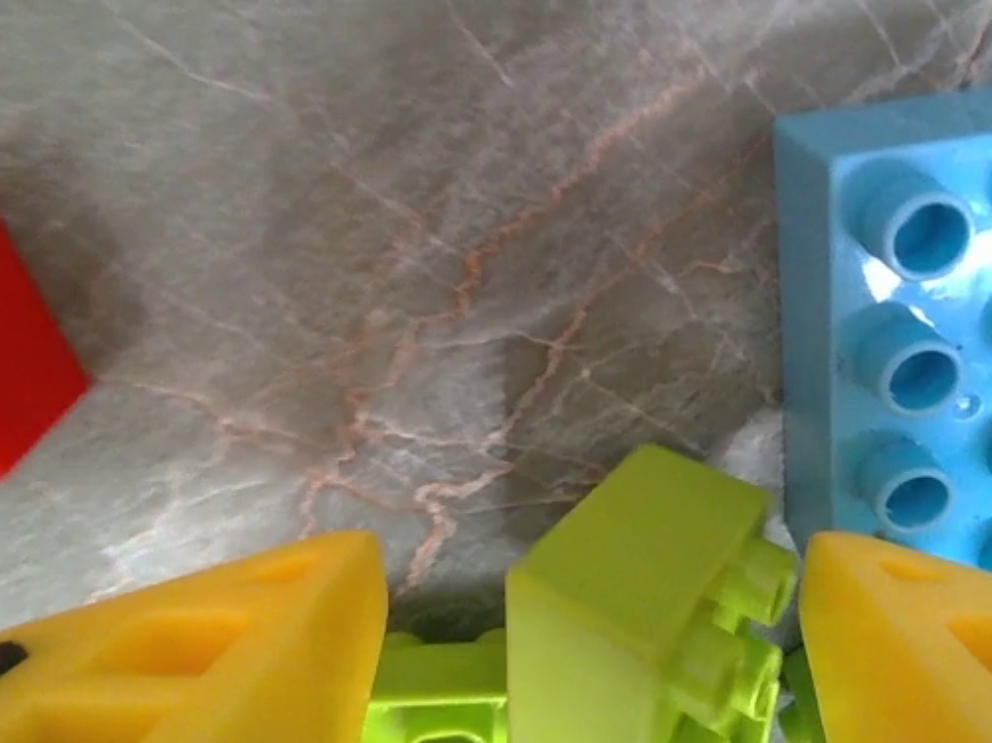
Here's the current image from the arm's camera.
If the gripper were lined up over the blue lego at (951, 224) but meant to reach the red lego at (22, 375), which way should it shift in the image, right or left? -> left
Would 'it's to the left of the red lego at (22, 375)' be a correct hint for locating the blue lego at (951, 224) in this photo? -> no
